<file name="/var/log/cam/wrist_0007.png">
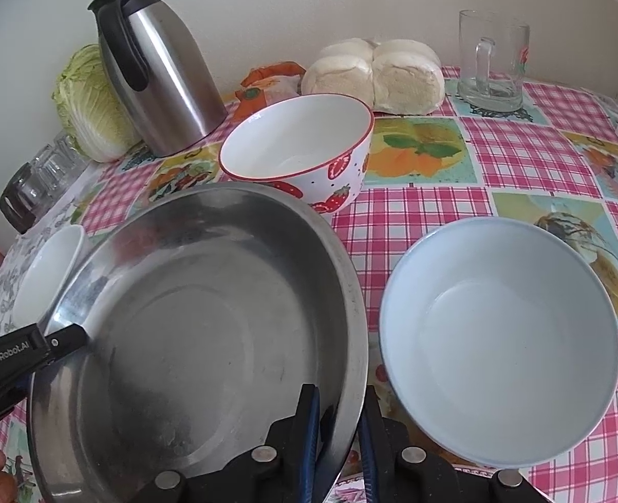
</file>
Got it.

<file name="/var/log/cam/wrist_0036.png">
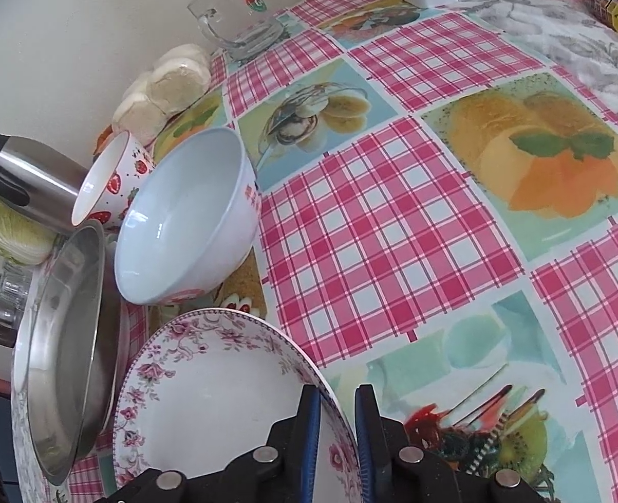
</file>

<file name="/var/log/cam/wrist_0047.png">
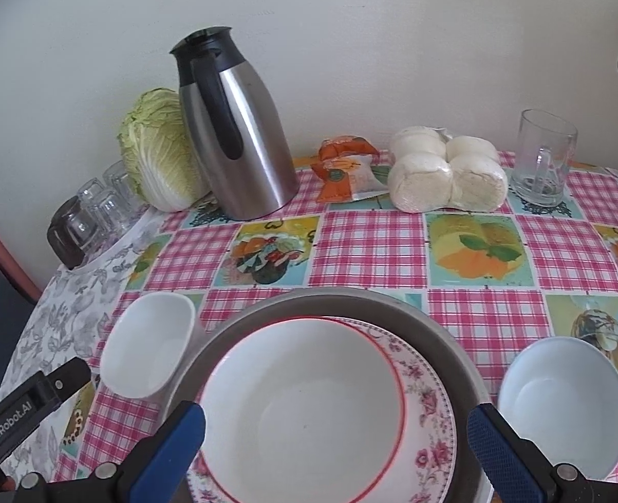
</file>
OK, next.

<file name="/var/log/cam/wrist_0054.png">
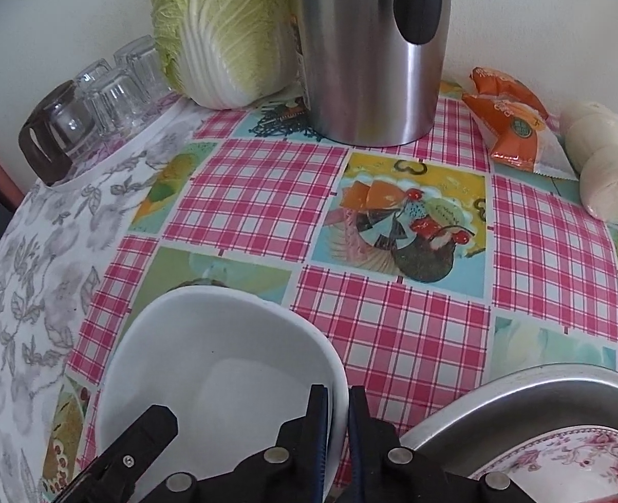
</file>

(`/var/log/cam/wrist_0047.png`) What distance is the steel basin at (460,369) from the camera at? The steel basin at (460,369) sits about 17.4 centimetres away.
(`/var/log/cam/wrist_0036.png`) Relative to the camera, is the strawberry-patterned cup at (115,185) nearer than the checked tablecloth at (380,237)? No.
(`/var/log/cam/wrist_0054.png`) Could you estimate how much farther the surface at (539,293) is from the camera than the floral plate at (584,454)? The gap is 9.0 centimetres.
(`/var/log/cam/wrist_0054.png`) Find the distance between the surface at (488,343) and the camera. It's 16.0 centimetres away.
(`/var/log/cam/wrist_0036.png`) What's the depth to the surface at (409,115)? It's about 18.5 centimetres away.
